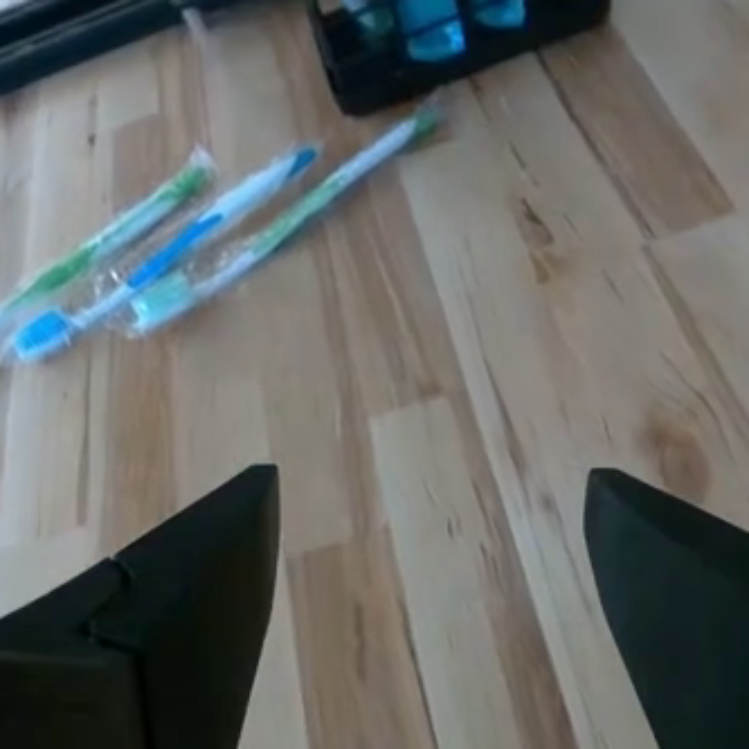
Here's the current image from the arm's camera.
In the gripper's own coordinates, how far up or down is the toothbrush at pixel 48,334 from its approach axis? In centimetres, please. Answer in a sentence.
The TCP, moving up or down in the tool frame to center on the toothbrush at pixel 48,334, needs to go 4.5cm down.
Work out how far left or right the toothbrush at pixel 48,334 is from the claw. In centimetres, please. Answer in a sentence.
Measured left/right from the fingertips, the toothbrush at pixel 48,334 sits 17.8cm left.
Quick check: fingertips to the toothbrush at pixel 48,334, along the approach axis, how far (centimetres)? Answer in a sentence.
The fingertips would draw even with the toothbrush at pixel 48,334 after a forward move of 25.6cm.
